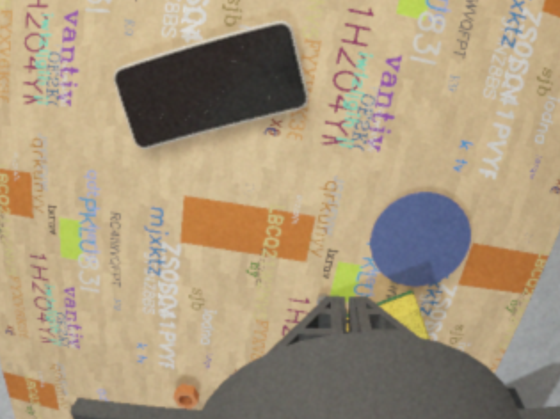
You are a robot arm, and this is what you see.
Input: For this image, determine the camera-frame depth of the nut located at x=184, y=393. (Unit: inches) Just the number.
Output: 20.7
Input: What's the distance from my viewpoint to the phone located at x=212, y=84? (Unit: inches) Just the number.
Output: 15.6
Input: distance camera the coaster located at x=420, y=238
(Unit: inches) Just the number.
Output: 17.7
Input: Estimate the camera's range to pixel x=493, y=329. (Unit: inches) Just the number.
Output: 19.5
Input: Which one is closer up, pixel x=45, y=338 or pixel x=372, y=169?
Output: pixel x=372, y=169
